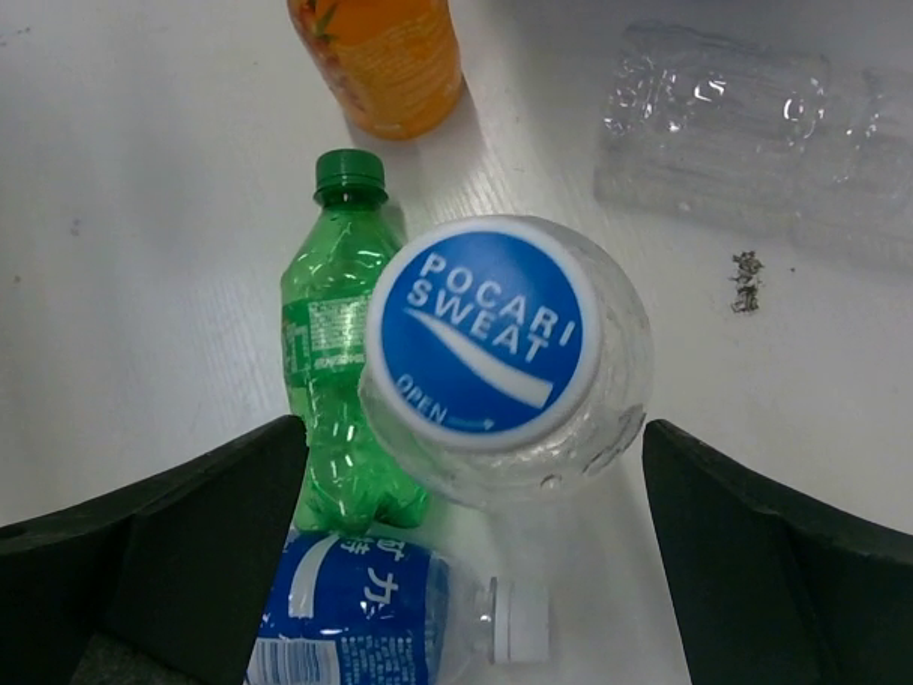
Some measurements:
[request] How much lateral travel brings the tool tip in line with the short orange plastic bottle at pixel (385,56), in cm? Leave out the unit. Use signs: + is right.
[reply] -3.8
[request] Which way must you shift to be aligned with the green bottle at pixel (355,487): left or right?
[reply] left
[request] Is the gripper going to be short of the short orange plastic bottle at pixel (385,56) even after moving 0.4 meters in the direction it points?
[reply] No.
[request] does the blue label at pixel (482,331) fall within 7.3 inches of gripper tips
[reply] Yes.
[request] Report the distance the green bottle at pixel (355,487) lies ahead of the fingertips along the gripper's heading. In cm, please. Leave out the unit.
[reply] 2.6
